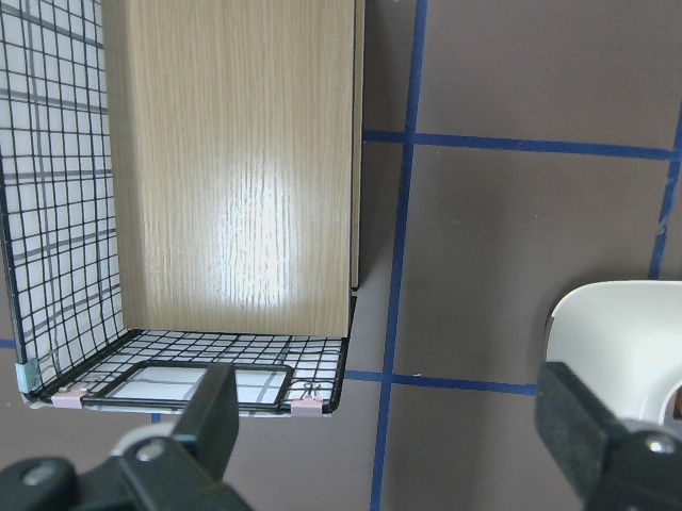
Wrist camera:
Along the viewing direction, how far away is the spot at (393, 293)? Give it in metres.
Roughly 0.485 m.
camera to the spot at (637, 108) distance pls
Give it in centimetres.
Roughly 43.8 cm.
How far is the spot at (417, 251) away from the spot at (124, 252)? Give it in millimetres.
Roughly 255 mm.
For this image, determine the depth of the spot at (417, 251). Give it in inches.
Roughly 18.7 in.
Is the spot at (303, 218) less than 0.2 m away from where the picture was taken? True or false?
False.
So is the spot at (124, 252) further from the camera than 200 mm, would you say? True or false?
True.
